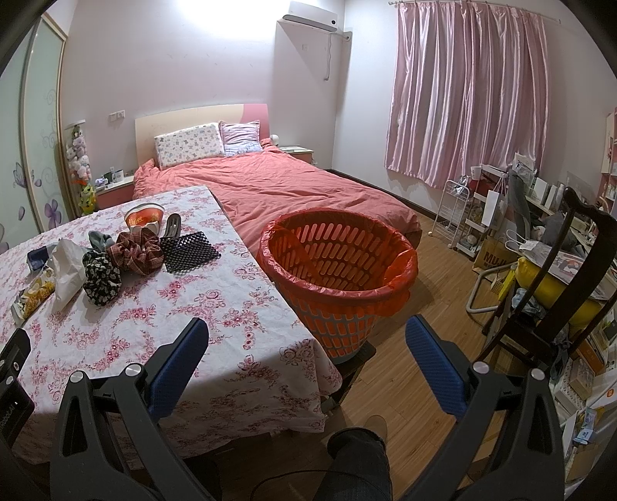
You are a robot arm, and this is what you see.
Pixel (x=476, y=171) and pixel (x=352, y=121) differ in depth, and the closer of them is pixel (x=476, y=171).
In camera coordinates, pixel (x=442, y=153) has a depth of 1.92 meters.
The estimated depth of pixel (x=176, y=74) from the camera is 1.59 meters.
Weighing pixel (x=214, y=72) against pixel (x=486, y=207) for camera distance, the nearer is pixel (x=486, y=207).
The depth of pixel (x=238, y=280) is 0.30 meters.
The actual distance between pixel (x=176, y=74) and pixel (x=476, y=171) is close to 2.86 meters.
